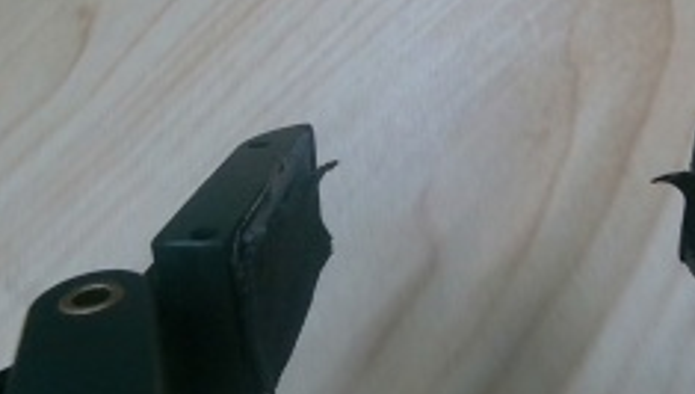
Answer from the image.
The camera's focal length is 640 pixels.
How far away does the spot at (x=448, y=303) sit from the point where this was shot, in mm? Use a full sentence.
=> Measured from the camera, the spot at (x=448, y=303) is 131 millimetres away.
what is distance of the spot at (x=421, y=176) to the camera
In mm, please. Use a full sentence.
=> Looking through the camera, the spot at (x=421, y=176) is about 143 millimetres away.
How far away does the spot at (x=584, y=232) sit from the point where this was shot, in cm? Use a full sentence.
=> The depth of the spot at (x=584, y=232) is 13.2 centimetres.
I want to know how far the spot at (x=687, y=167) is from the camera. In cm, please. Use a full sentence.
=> The spot at (x=687, y=167) lies at roughly 13.6 centimetres from the camera.
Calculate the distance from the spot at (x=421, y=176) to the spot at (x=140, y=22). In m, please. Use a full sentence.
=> The segment joining the spot at (x=421, y=176) and the spot at (x=140, y=22) has a length of 0.082 metres.
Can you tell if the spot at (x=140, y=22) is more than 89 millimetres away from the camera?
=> yes
